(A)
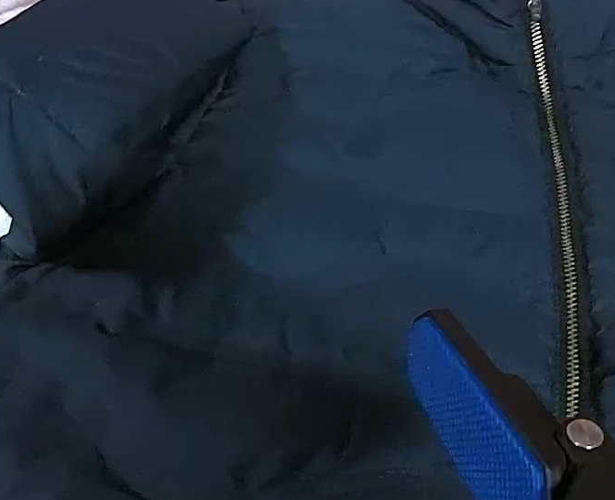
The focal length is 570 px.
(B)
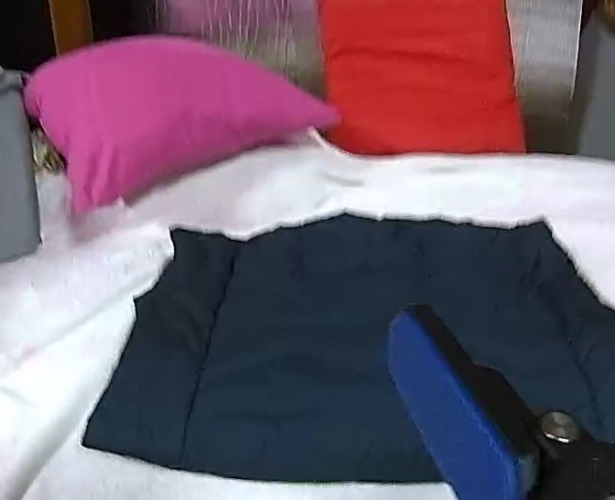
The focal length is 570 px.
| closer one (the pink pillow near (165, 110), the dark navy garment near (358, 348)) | the dark navy garment |
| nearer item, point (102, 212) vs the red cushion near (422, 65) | point (102, 212) |
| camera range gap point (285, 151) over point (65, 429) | 40.3 centimeters |
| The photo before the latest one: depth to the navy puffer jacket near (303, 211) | 24.2 centimeters |
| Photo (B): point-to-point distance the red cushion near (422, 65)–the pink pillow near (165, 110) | 55.8 centimeters |
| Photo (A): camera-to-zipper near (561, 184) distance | 25.0 centimeters |
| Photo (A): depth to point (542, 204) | 24.5 centimeters |
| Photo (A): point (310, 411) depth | 18.9 centimeters |
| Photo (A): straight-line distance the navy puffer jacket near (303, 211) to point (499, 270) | 8.8 centimeters |
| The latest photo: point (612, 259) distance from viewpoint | 68.5 centimeters |
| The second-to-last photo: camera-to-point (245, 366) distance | 19.8 centimeters |
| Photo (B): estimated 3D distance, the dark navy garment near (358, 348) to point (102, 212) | 47.0 centimeters |
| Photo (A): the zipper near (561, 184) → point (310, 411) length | 15.8 centimeters |
